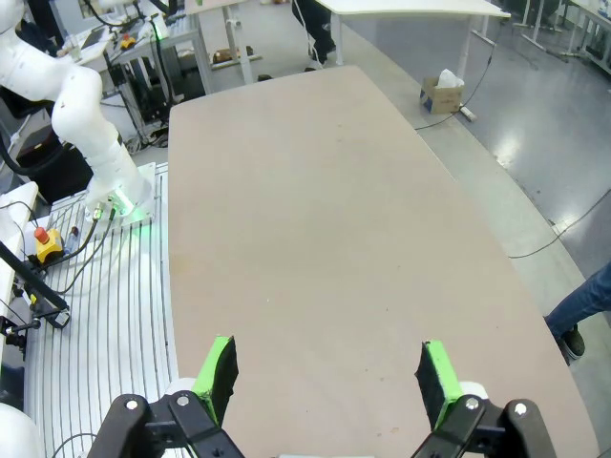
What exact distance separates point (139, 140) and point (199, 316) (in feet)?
7.364

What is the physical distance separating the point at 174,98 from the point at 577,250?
117.88 inches

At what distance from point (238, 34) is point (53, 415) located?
2.207 m

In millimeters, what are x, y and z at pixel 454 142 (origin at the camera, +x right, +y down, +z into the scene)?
(1009, -671, 2085)

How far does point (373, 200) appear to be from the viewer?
0.655 m

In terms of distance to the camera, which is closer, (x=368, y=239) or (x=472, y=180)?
(x=368, y=239)

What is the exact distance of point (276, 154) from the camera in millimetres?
763

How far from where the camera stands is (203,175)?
2.444 ft

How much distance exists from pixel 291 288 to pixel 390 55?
3.189 meters

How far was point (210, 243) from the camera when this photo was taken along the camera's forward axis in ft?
2.057

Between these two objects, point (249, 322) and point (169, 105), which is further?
point (169, 105)

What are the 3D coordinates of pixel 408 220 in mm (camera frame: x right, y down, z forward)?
(193, -40, 622)

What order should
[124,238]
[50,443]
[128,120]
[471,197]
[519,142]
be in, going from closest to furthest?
[50,443] < [124,238] < [471,197] < [519,142] < [128,120]

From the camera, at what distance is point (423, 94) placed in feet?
7.708

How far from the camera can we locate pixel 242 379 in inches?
18.71

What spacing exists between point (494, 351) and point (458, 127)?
2.153 meters

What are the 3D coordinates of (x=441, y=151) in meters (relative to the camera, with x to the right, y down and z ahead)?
(0.880, -0.588, 2.034)

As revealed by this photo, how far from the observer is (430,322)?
50.2 centimetres

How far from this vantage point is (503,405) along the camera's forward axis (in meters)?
0.408

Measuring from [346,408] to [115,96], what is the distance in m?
2.636

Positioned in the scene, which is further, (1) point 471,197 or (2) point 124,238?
(1) point 471,197

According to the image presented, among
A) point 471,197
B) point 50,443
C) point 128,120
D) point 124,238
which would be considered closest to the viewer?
point 50,443

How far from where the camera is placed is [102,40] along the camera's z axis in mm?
2034
